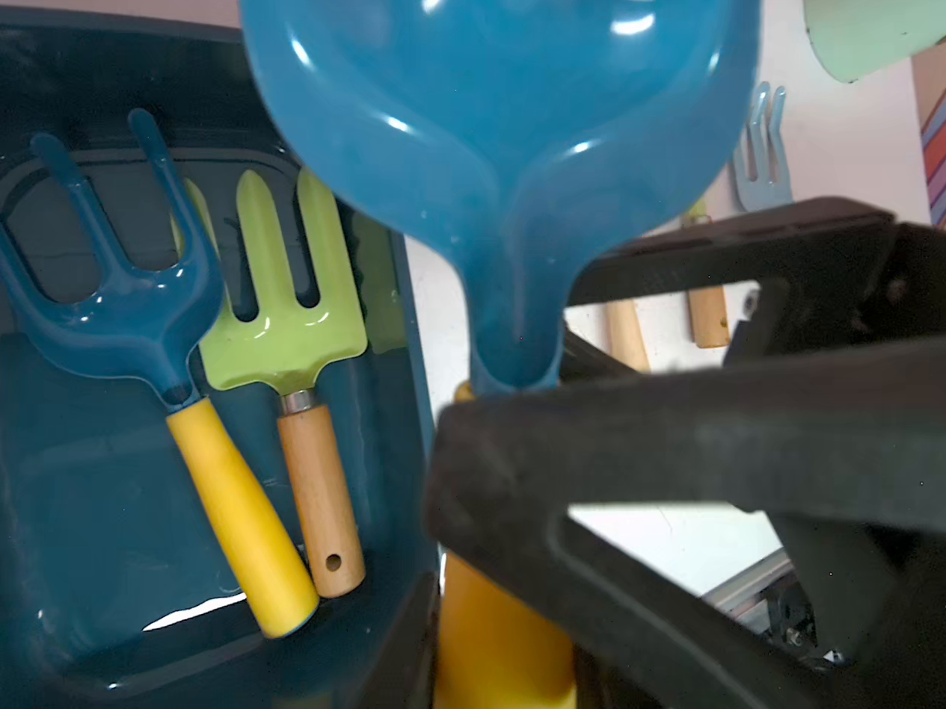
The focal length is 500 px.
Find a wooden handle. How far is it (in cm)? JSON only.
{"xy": [306, 429], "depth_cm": 22.2}
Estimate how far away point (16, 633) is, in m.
0.187
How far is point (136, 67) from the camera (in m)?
0.181
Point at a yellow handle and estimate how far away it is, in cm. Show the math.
Location: (262, 554)
Endpoints: (189, 407), (297, 627)
Apparent span = sqrt((297 - 189)^2 + (627 - 407)^2) = 245 px
Physical span: about 9.8 cm
Distance from the camera = focal length * physical span / apparent span = 500 * 9.8 / 245 = 20.0 cm
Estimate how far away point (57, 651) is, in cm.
19.6
